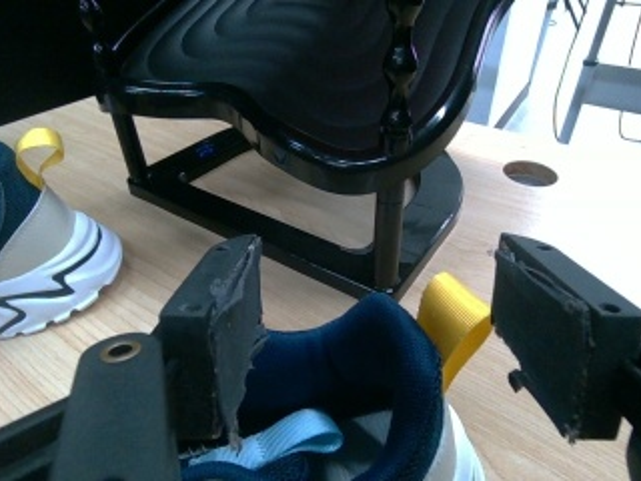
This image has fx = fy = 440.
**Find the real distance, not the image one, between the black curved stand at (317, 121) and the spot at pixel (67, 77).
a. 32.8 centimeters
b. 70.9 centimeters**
b

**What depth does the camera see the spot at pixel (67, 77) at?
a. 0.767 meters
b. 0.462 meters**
a

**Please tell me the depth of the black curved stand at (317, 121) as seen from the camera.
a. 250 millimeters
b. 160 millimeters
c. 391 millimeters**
a

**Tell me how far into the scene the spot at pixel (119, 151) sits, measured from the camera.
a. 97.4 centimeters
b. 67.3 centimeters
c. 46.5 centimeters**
c

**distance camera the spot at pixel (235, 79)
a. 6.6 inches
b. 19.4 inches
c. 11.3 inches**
c

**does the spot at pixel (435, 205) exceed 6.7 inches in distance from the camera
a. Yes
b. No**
a

